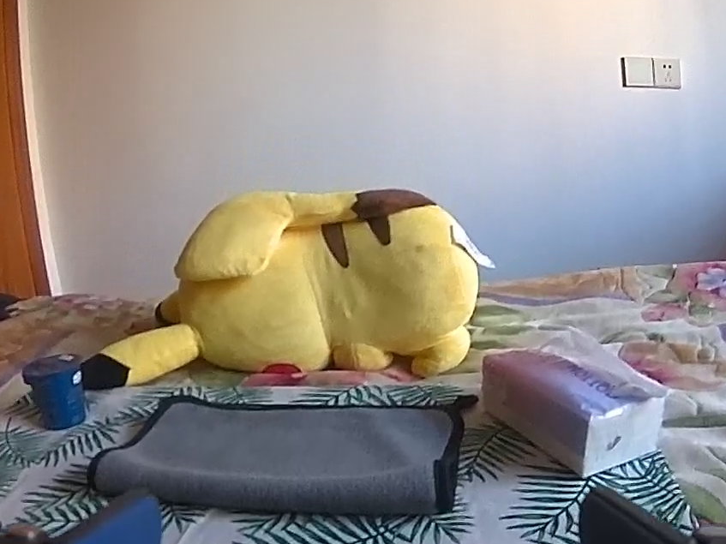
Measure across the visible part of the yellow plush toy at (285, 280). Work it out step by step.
Physical size ≈ 21.2 cm
Edges: (282, 193), (288, 363)
Size in pixels = √((288 − 282)² + (363 − 193)²) = 170 px
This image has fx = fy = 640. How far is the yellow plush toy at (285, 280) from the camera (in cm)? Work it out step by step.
Distance = focal length × physical size ÷ size in pixels = 640 × 21.2 ÷ 170 = 79.8 cm
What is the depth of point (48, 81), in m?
1.761
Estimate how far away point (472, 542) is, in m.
0.405
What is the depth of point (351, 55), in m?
1.617
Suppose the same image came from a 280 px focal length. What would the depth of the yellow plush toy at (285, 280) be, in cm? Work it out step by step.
Distance = focal length × physical size ÷ size in pixels = 280 × 21.2 ÷ 170 = 34.9 cm
